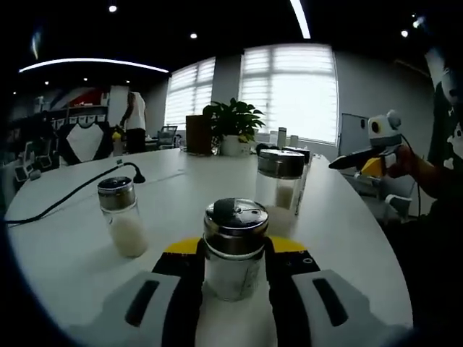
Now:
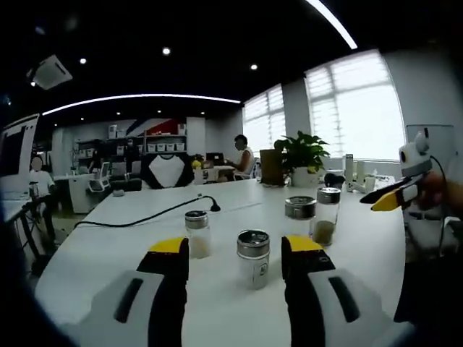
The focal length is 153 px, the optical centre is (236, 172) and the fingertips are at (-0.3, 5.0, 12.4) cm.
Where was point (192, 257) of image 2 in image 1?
[118, 256]
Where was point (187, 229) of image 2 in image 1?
[104, 211]
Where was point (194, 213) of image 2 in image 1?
[113, 182]
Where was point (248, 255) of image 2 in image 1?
[230, 252]
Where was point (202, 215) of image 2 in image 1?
[125, 184]
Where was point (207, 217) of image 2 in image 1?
[132, 187]
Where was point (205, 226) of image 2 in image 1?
[132, 203]
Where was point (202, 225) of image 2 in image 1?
[126, 203]
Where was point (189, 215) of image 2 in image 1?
[105, 185]
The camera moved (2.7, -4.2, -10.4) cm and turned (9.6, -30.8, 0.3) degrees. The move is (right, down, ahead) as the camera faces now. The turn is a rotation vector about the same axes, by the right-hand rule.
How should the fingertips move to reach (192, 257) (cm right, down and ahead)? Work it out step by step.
Match in image 1: (118, 256)
Lens distortion: too large to triangulate
Depth by eye ≈ 25.6 cm
Right of the camera ≈ -8.7 cm
Down from the camera ≈ 16.8 cm
From the fingertips = (right, down, depth) − fingertips = (-8.7, 16.8, 25.6) − (-0.3, 5.0, 12.4) = (-8.4, 11.8, 13.2) cm
If I closed now, would that point be between the fingertips? no
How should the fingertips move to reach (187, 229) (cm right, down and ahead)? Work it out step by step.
Match in image 1: (104, 211)
Lens distortion: too large to triangulate
Depth by eye ≈ 25.7 cm
Right of the camera ≈ -9.0 cm
Down from the camera ≈ 10.6 cm
From the fingertips = (right, down, depth) − fingertips = (-9.0, 10.6, 25.7) − (-0.3, 5.0, 12.4) = (-8.7, 5.6, 13.3) cm
If I closed now, would that point be between the fingertips? no
